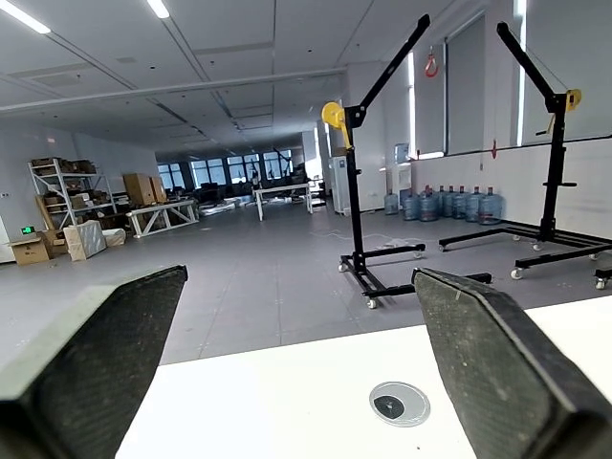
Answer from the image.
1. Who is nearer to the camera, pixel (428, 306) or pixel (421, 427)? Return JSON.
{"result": "pixel (428, 306)"}
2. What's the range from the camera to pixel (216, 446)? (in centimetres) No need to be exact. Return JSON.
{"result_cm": 28}
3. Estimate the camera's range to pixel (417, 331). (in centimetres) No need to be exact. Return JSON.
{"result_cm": 41}
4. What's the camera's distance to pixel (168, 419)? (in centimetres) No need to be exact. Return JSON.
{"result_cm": 32}
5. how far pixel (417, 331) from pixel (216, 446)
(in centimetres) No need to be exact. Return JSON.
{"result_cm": 29}
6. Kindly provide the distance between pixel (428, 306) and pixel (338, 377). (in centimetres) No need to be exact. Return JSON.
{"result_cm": 29}
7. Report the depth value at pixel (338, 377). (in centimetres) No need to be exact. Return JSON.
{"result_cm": 35}
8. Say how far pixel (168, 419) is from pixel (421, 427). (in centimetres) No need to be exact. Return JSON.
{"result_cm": 26}
